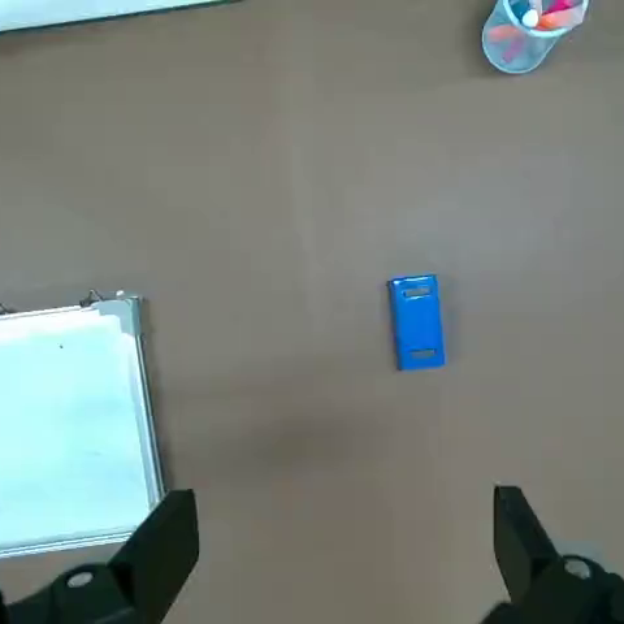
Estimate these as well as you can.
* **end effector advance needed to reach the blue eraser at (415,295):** 434 mm
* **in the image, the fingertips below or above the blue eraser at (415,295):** below
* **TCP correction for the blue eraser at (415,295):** right by 51 mm / up by 26 mm
